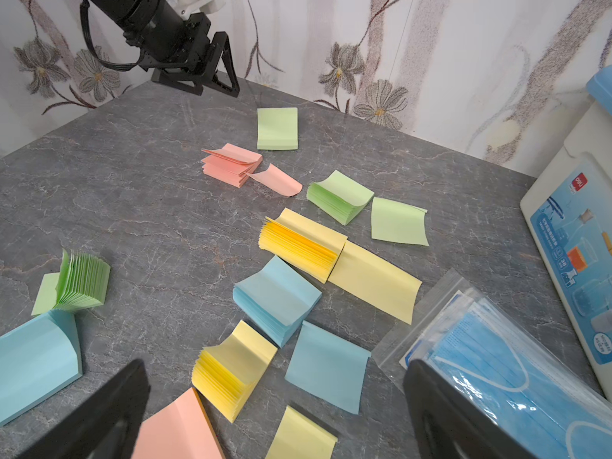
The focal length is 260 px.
Tell me the sideways distance I'd have to cover to line up with the single green page near 398,222.
A. right 187 millimetres
B. left 187 millimetres
-> A
Question for the scene: gripper goes 50 millimetres ahead in its facing direction — is the blue page near 327,366 still beyond it?
A. No
B. Yes
-> B
The pale yellow page near 375,279 sideways from the fingers: how far?
A. left 130 millimetres
B. right 130 millimetres
-> B
To reach the small yellow page near 298,441, how far do I go left or right, up or down, forward or back?
A. right 21 millimetres, up 194 millimetres, forward 75 millimetres
B. right 21 millimetres, down 194 millimetres, forward 75 millimetres
C. left 21 millimetres, down 194 millimetres, forward 75 millimetres
D. left 21 millimetres, up 194 millimetres, forward 75 millimetres
-> B
In this image, is the curled salmon page near 276,179 less than 750 millimetres from the tips of the fingers?
A. Yes
B. No
-> A
Where's the blue page near 327,366 relative to the claw, left or right?
A. left
B. right
-> B
